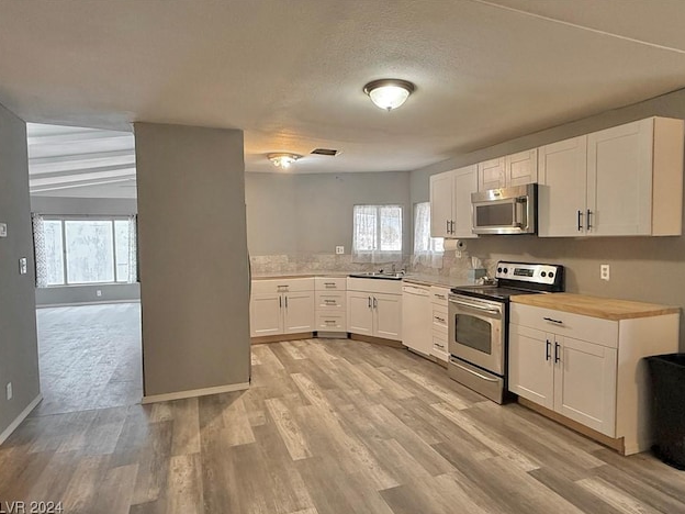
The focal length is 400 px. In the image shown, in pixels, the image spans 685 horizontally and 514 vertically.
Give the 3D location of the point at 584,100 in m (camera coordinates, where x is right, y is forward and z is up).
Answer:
(1.71, 2.84, 1.11)

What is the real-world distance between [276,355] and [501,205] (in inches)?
117

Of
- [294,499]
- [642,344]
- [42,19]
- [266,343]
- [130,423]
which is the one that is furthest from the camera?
[266,343]

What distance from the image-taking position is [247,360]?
3757 mm

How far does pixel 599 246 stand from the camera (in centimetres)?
318

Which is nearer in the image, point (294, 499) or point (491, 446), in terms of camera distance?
point (294, 499)

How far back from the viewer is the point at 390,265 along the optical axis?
5.91 metres

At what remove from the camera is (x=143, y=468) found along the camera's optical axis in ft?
7.94

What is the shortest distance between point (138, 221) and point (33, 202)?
6.81 meters

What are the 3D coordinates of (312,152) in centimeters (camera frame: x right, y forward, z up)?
(-34, 454, 118)

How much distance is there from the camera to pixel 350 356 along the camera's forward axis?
15.4 ft

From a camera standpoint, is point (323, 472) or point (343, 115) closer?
point (323, 472)

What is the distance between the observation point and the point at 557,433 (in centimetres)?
281

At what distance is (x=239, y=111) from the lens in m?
3.08

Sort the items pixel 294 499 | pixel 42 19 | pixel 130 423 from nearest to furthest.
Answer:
1. pixel 42 19
2. pixel 294 499
3. pixel 130 423

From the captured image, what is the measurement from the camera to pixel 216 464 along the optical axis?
2462 mm

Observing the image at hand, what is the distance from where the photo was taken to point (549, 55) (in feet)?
7.04

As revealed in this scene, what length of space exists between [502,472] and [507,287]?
2.02m

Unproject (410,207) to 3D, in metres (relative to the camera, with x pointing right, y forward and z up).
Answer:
(0.99, 5.92, 0.73)

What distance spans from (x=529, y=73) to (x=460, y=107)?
66 centimetres

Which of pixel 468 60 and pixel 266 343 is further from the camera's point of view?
pixel 266 343

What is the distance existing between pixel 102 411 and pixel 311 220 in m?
3.64

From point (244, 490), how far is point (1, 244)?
2.38 metres
